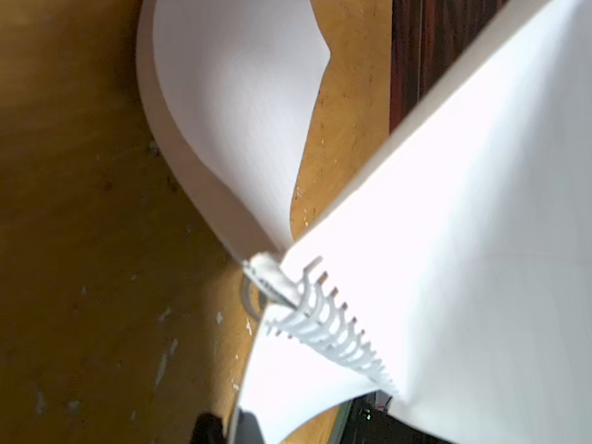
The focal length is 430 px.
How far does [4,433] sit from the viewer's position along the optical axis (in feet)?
0.32

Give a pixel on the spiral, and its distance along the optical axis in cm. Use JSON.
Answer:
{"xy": [319, 331], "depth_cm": 10.7}

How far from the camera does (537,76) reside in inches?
3.46

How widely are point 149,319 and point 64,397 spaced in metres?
0.04

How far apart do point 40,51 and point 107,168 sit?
0.04m

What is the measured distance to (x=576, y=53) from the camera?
0.09m

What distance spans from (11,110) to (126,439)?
0.364 ft

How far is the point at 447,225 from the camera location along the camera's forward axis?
0.11 metres

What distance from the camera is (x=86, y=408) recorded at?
126 millimetres

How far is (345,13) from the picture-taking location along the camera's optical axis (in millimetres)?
381

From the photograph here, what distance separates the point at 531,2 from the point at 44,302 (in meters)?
0.12

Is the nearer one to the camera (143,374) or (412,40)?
(143,374)

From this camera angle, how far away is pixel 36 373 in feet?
0.35

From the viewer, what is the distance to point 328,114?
357 mm

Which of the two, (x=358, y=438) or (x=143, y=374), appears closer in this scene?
(x=143, y=374)

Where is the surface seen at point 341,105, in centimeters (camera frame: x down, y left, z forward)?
(-9.9, -3.8, 39.6)

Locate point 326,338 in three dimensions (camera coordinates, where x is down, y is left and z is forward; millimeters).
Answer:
(26, -6, 112)

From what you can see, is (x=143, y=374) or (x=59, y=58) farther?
(x=143, y=374)
